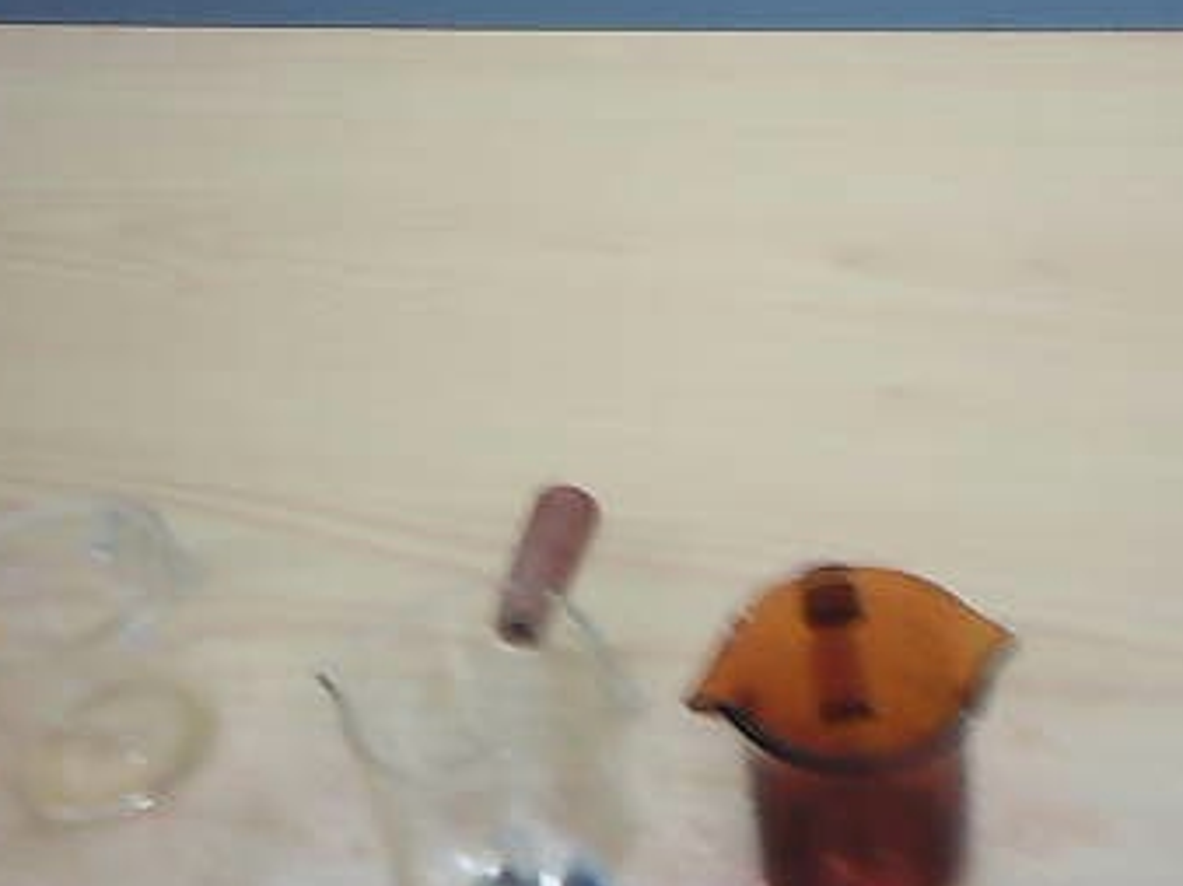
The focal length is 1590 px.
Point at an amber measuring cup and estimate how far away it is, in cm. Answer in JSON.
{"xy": [855, 674], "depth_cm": 36.7}
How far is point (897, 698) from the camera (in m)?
0.363
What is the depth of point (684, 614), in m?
0.443
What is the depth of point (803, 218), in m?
0.608
